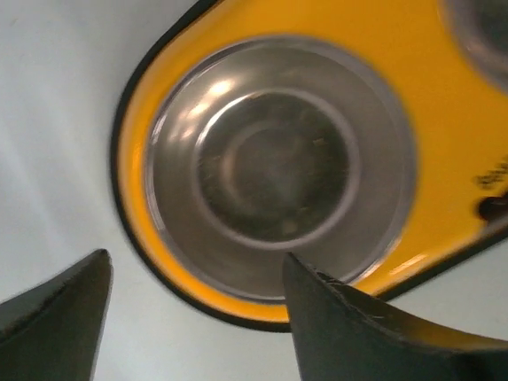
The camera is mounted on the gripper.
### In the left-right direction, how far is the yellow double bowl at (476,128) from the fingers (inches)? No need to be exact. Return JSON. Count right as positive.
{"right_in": 5}

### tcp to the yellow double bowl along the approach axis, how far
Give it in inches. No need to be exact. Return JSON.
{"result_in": 2}

